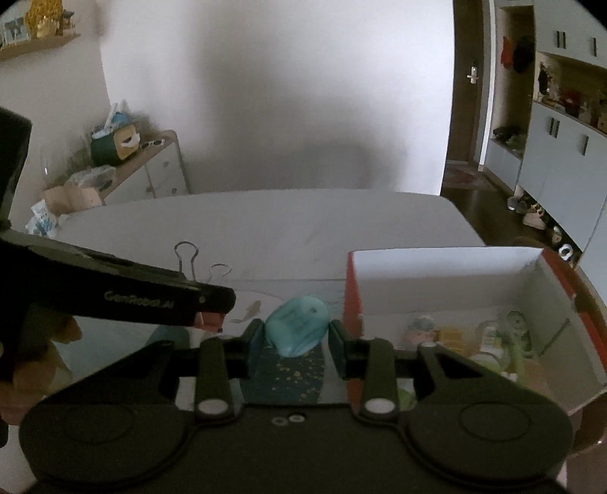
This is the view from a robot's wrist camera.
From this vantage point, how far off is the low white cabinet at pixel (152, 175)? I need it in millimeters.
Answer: About 927 mm.
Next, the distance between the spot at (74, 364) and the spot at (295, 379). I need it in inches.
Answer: Around 12.6 in, point to point.
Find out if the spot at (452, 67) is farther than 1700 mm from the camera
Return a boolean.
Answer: false
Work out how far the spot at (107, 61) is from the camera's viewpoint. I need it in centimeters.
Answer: I'd estimate 81.7 cm.
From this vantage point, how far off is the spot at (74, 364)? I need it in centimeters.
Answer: 29.2 cm.
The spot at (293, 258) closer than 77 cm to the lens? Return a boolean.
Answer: true
